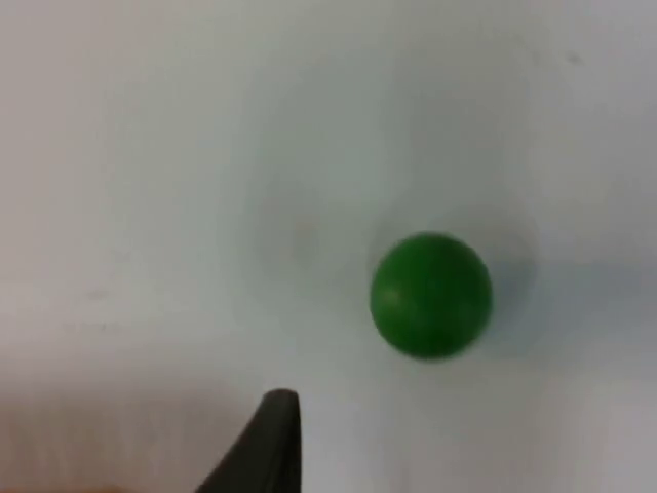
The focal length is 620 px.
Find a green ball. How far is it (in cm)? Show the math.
Pixel: (432, 287)
Edges: (387, 340), (474, 253)
Size in pixels = √((474 − 387)² + (340 − 253)²) = 123 px
Physical size ≈ 4.2 cm
Distance from the camera = focal length × physical size / size in pixels = 620 × 4.2 / 123 = 21.2 cm
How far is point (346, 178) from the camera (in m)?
0.253
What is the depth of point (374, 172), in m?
0.253
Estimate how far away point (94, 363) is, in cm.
24.9
